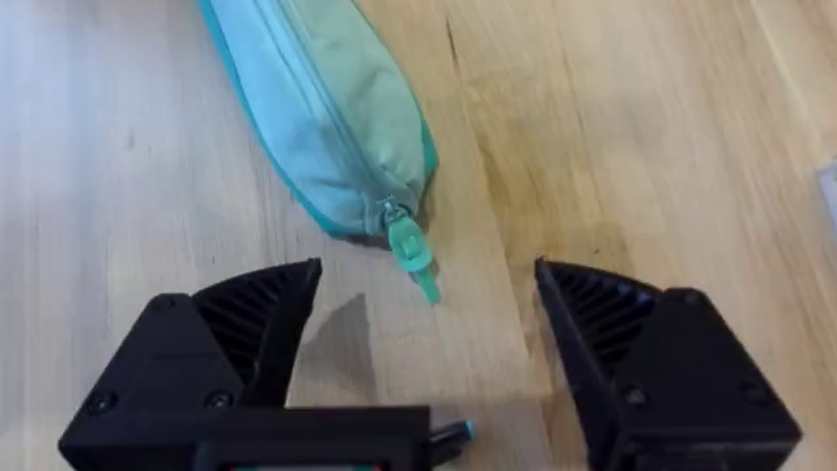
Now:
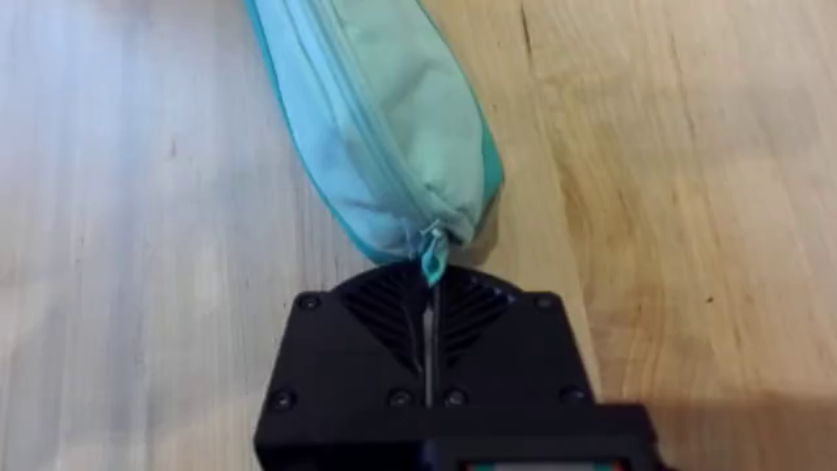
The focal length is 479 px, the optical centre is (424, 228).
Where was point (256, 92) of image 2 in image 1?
[212, 87]
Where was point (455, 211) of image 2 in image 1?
[405, 186]
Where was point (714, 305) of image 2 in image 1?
[600, 255]
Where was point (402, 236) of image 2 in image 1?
[362, 209]
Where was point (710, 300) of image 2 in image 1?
[597, 251]
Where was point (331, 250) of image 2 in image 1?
[291, 226]
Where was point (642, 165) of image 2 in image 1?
[545, 150]
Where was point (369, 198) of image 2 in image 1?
[337, 176]
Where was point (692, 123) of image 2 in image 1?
[581, 117]
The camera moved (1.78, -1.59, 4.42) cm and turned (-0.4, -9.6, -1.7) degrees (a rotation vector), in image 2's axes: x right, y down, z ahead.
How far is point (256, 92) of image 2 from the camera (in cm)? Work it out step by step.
In image 1: (212, 87)
Lens distortion: small
With the camera's turn undone = (212, 87) rotated by (0.4, 9.6, 1.7) degrees = (306, 87)
Disparity in x = 306 − 256 = 50 px
Pixels from centre = 306 − 424 = -118 px
Depth = (focal length × move right − pixels from centre × move ahead) / disparity = (479 × 1.78 − (-118) × 4.42) / 50 = (852.62 − (-521.56)) / 50 = 1374.18 / 50 = 27.5 cm
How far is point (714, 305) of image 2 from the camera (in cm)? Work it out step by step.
In image 1: (600, 255)
Lens distortion: small
With the camera's turn undone = (600, 255) rotated by (0.4, 9.6, 1.7) degrees = (697, 261)
Disparity in y = 261 − 305 = -44 px
Pixels from centre = 261 − 228 = 33 px
Depth = (focal length × move down − pixels from centre × move ahead) / disparity = (479 × (-1.59) − 33 × 4.42) / (-44) = (-761.61 − 145.86) / (-44) = -907.47 / (-44) = 20.6 cm
